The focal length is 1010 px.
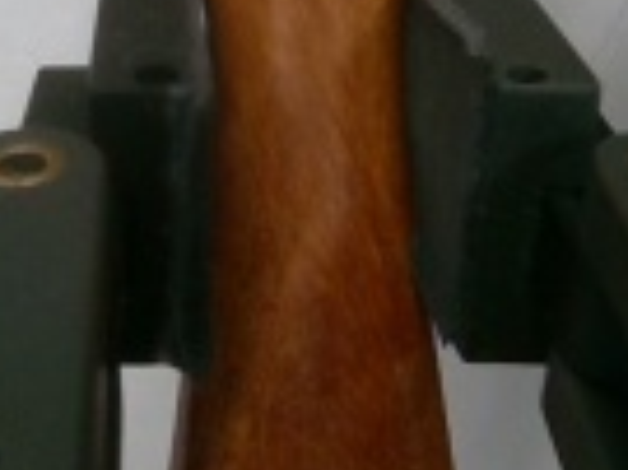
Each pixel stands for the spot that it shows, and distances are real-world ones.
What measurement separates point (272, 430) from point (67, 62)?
0.639ft

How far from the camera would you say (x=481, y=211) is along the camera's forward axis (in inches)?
3.27

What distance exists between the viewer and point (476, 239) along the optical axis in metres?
0.08

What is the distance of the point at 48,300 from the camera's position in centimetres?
6.4

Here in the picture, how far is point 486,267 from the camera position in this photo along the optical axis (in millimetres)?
84

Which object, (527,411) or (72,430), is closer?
(72,430)

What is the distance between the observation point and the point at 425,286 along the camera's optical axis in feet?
0.30

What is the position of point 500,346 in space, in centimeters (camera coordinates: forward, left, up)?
(8.8, -1.5, -0.9)

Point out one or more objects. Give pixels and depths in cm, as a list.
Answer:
- narrow handle (314, 323): 8.8 cm

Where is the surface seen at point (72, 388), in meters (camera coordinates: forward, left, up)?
(0.058, 0.014, -0.009)

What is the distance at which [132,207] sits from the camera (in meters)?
0.08

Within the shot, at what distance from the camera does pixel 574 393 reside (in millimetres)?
86

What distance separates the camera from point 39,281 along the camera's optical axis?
0.07 metres

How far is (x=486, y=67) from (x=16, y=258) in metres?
0.04
